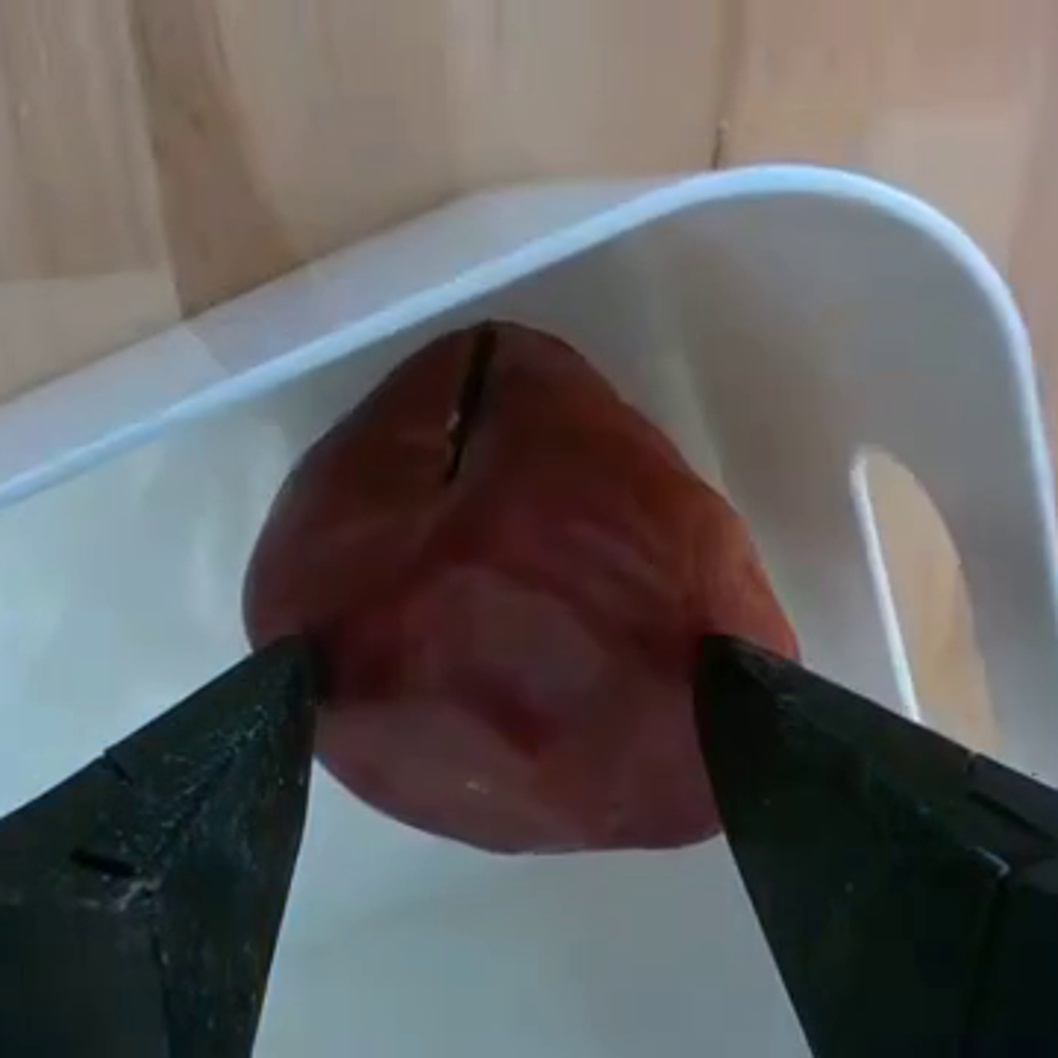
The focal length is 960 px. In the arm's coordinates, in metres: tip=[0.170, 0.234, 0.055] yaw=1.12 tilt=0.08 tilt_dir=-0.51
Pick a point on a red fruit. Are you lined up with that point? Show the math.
Red fruit: at (506, 556)
Going straight down, the gripper lands at: (536, 694)
Offset right in the image ≈ -0.003 m
Offset up in the image ≈ 0.016 m
Image right, in the arm's axes = (cos(yaw), sin(yaw)) = (cos(1.12), sin(1.12)) = (0.436, 0.900)
Image up, in the arm's axes = (-sin(yaw), cos(yaw)) = (-0.900, 0.436)
Move = offset right × image right + offset up × image up = -0.003 × (0.436, 0.900) + 0.016 × (-0.900, 0.436) = (-0.016, 0.004) m
New position = tip + move = (0.170, 0.234) + (-0.016, 0.004) = (0.154, 0.238) m
Distance to move = √((-0.016)² + 0.004²) = 0.016 m
Lined up (within 0.02 m)? 0.016 < 0.02, so yes
